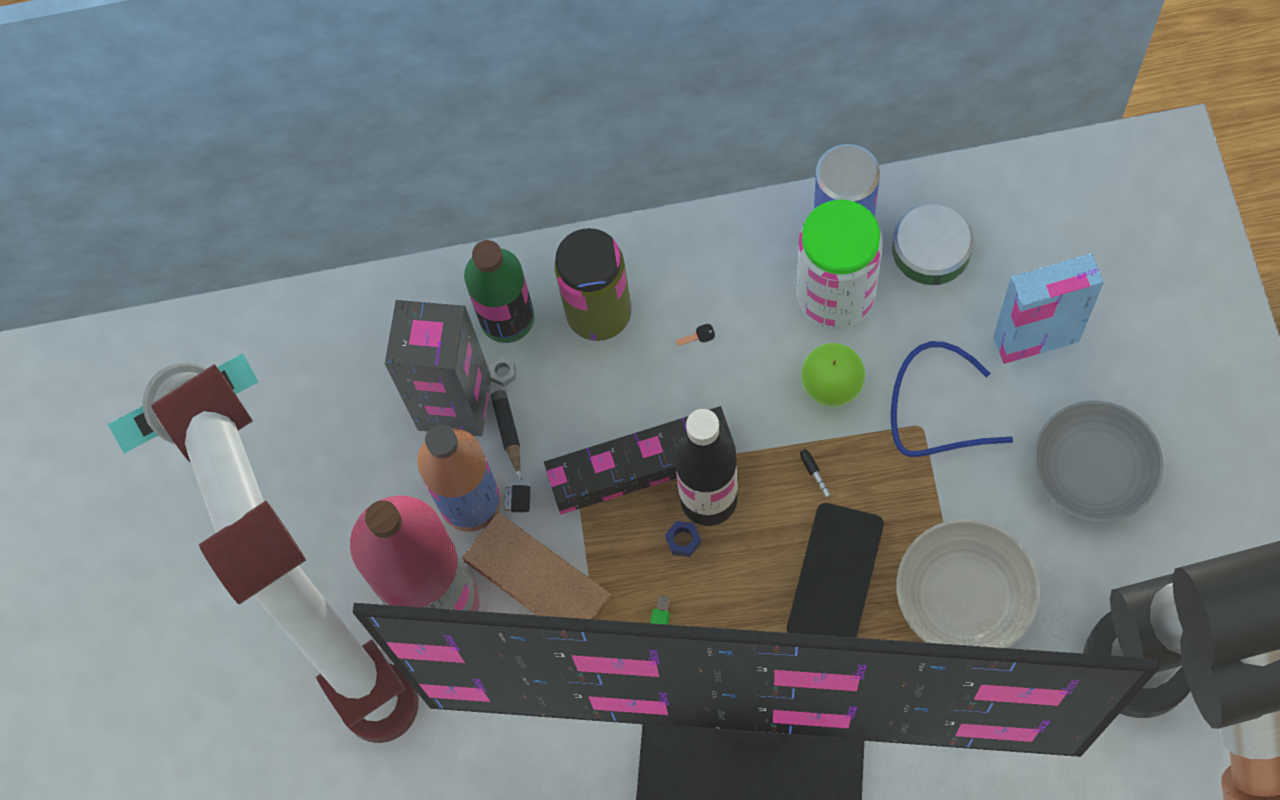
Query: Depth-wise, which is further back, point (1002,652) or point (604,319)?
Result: Point (604,319)
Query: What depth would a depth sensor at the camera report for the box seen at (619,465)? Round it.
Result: About 200 cm
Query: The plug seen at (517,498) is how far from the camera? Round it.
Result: About 203 cm
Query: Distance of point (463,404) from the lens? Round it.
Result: About 197 cm
